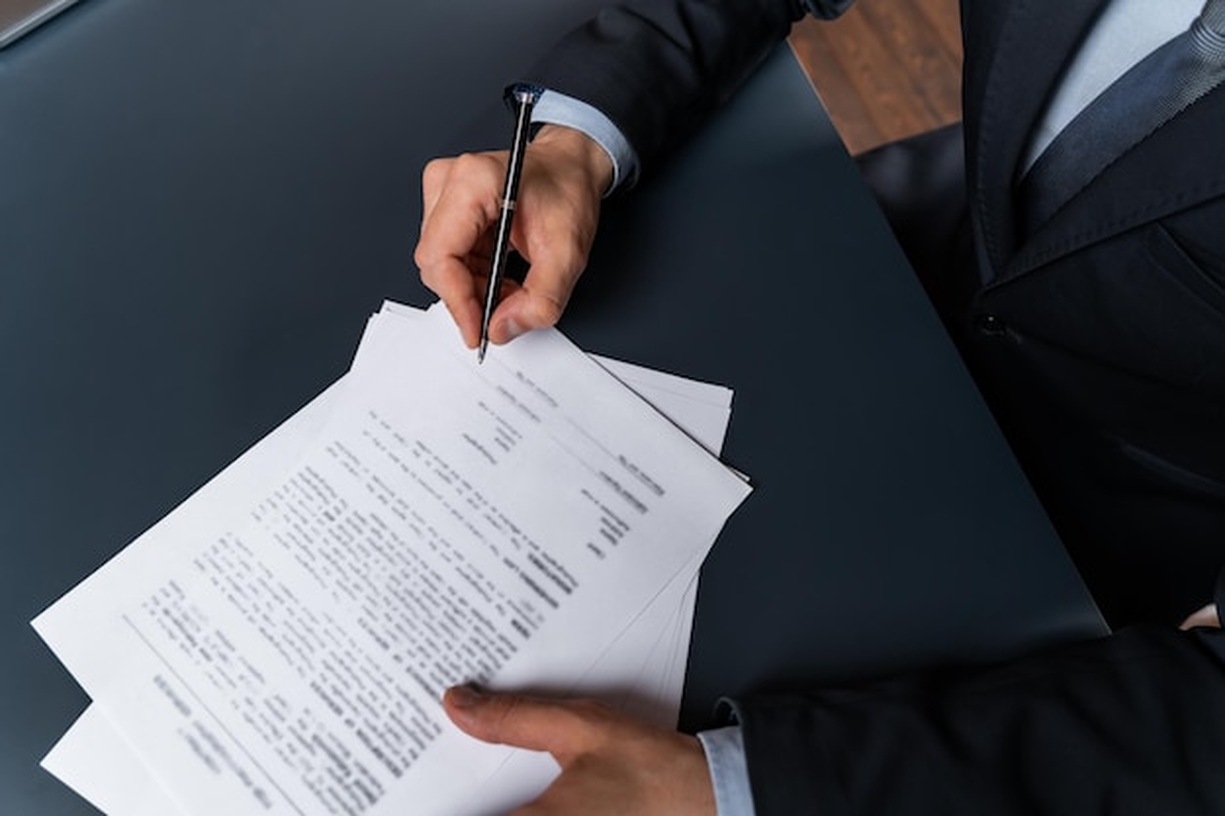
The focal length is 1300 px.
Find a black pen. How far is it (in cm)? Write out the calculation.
Position in the image: (507, 202)
Opposite edges: (482, 361), (529, 85)
Span in the image = √((529 - 482)² + (361 - 85)²) = 280 px
Real span ≈ 12.7 cm
Depth = focal length × real span / span in the image = 1300 × 12.7 / 280 = 59.0 cm
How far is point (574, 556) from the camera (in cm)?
54.6
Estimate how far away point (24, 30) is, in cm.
65.7
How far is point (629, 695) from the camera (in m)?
0.528
